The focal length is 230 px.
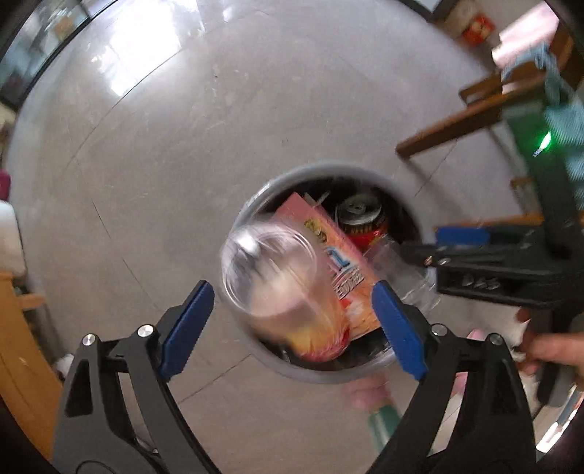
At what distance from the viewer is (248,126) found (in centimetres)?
42.8

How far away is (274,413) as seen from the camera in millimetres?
385

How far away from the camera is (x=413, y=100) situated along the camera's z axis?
0.469m

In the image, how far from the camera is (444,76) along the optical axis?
49.1 cm

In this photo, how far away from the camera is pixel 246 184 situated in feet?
1.374

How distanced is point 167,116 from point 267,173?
0.290 meters

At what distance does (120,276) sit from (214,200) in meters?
0.282

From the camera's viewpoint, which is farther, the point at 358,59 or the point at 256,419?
the point at 358,59

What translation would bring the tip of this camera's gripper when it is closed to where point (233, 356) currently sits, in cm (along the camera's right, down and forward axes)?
(-12.2, 22.7, 26.5)

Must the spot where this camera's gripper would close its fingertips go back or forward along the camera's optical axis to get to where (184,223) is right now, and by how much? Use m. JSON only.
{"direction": "forward", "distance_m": 0.272}

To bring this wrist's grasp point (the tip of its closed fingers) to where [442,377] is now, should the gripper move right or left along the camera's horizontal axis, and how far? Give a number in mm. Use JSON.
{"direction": "right", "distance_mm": 46}

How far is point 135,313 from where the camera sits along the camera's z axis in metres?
0.379

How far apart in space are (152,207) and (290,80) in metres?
0.419

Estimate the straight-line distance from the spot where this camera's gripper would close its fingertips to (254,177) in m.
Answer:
0.329

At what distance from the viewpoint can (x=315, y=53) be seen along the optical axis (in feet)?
1.493

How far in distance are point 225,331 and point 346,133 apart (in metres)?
0.482

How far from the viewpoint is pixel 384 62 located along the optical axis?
0.470 m

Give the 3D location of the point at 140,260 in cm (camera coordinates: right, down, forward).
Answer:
(-31.8, 6.6, 38.9)

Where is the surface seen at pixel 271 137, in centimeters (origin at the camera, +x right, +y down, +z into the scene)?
(-4.2, -18.8, 43.1)

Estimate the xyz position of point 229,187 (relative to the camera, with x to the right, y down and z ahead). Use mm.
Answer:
(-121, -81, 416)

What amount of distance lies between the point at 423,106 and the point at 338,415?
0.824 meters

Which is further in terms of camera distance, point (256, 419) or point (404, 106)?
point (404, 106)

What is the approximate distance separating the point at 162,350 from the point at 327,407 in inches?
20.16

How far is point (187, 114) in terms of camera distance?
42.0cm
